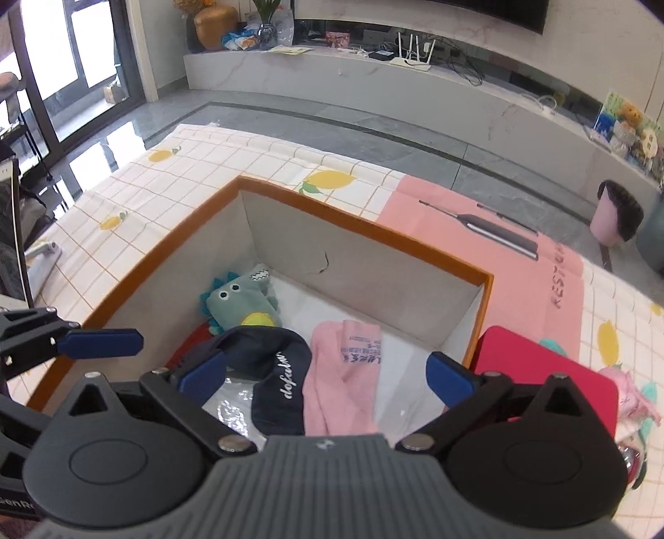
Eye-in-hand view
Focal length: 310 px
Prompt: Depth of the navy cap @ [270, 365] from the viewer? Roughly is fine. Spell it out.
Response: two hundred forty-nine millimetres

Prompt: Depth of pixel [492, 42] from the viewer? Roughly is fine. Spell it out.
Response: one thousand fifty-six millimetres

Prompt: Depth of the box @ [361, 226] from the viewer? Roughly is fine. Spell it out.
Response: two hundred fourteen millimetres

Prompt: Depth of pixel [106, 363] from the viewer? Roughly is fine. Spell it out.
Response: one hundred eighty-one millimetres

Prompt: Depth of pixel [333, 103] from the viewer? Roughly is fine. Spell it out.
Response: one thousand five hundred fifty-six millimetres

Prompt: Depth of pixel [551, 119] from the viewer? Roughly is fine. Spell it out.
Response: one thousand eighteen millimetres

